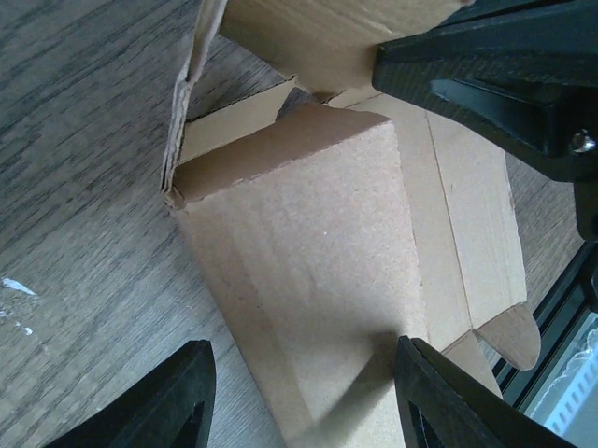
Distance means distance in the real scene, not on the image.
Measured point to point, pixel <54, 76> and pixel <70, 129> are 2 cm apart.
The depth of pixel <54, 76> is 13 cm.
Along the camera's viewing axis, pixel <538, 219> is 27 cm out.
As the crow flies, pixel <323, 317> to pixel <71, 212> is 11 cm.
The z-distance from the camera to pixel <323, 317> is 8 cm.
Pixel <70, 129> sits 13 cm from the camera.
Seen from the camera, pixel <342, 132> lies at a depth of 8 cm.
